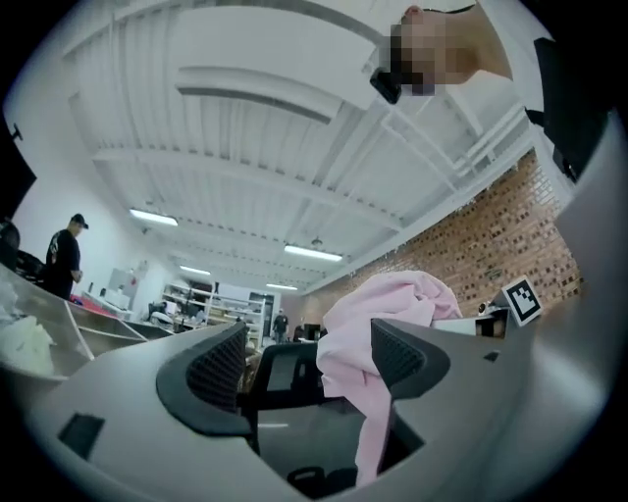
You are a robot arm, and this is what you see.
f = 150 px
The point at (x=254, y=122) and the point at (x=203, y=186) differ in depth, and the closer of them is the point at (x=254, y=122).
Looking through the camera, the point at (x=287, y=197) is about 2.19 m away.
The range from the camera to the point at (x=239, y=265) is 4.32 m.
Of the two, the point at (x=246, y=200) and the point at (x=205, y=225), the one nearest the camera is the point at (x=246, y=200).
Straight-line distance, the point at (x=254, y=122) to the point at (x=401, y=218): 2.67 m.
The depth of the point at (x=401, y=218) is 2.43 m.
